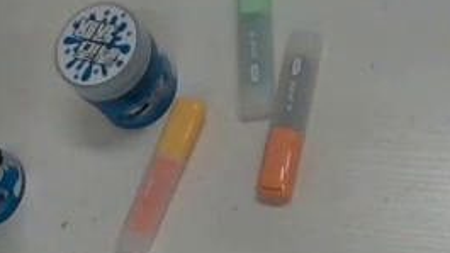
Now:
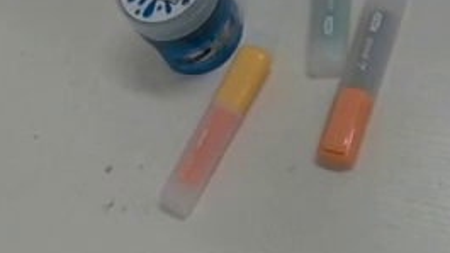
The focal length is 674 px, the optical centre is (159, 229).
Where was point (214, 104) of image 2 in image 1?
[157, 154]
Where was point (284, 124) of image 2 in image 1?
[224, 167]
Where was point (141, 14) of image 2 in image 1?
[80, 78]
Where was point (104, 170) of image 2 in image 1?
[60, 226]
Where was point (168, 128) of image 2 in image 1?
[117, 181]
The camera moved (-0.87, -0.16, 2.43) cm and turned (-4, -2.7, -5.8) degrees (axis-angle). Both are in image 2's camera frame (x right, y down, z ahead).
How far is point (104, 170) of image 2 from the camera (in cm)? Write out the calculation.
Match in image 1: (60, 226)
Lens distortion: small
With the camera's turn undone = (60, 226) rotated by (4, 2.7, 5.8) degrees = (95, 171)
Parallax in x = 95 - 104 = -9 px, too small to triangulate
Depth ≈ 47.3 cm
